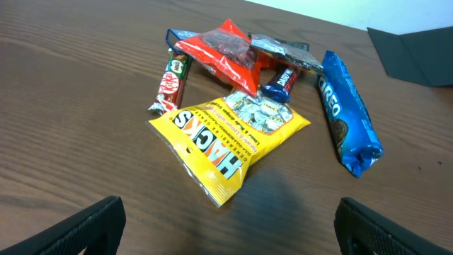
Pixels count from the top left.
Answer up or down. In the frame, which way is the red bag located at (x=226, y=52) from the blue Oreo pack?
up
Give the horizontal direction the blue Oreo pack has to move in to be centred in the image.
left
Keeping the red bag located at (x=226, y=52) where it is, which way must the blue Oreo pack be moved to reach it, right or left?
left
